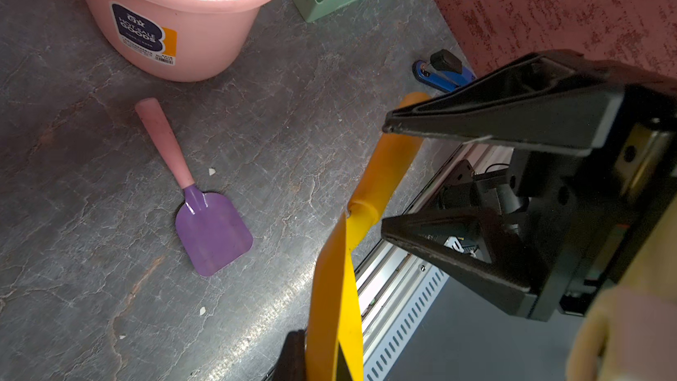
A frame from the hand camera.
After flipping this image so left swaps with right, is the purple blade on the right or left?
Right
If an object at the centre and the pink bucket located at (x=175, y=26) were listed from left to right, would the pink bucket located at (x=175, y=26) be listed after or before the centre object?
Before
